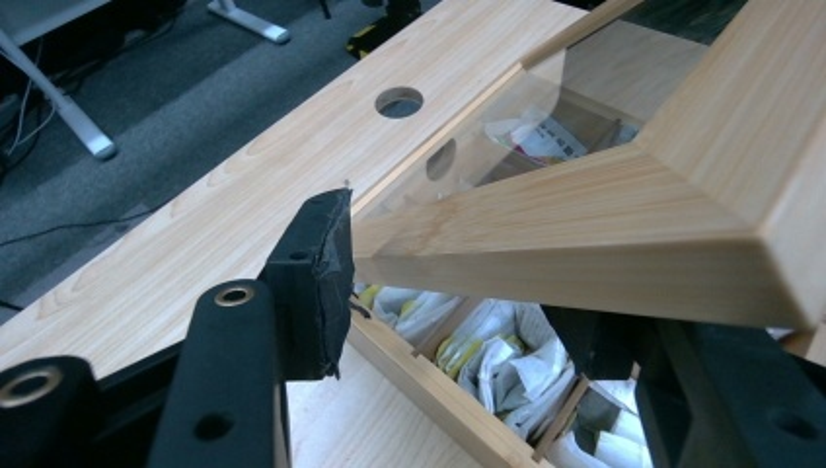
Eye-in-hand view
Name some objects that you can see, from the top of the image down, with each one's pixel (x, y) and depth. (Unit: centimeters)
white metal desk leg: [88, 133], 144.5 cm
white packet: [534, 133], 30.6 cm
white packet: [390, 299], 25.7 cm
white packet: [429, 309], 25.0 cm
white packet: [493, 316], 23.9 cm
white packet: [390, 318], 25.7 cm
white packet: [532, 324], 23.8 cm
white packet: [476, 377], 22.2 cm
white packet: [525, 379], 20.7 cm
white packet: [620, 392], 20.7 cm
white packet: [525, 420], 20.1 cm
white packet: [628, 426], 20.0 cm

